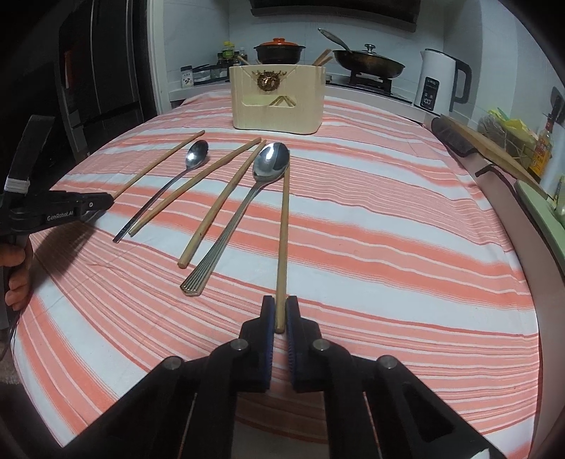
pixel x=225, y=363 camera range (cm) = 6.3
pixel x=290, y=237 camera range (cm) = 16.1
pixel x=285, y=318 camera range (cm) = 11.3
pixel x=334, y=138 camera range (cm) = 30.7
